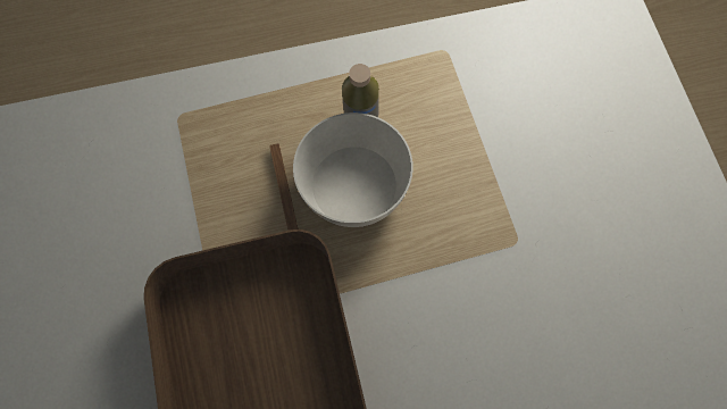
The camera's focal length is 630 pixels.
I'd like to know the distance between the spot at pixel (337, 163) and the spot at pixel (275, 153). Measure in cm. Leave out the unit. 10
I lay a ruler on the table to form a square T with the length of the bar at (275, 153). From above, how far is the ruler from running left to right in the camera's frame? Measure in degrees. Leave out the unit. 12
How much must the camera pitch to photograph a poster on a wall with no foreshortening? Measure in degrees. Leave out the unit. 70
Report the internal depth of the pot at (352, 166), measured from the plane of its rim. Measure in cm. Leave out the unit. 7
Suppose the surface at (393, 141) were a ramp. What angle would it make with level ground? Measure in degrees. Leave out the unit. 78
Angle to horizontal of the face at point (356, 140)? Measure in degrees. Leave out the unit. 70
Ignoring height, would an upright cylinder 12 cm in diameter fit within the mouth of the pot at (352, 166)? yes
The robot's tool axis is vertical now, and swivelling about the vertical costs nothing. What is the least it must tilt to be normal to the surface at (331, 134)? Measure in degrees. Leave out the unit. 75
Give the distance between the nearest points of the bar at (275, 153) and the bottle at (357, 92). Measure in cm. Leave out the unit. 11
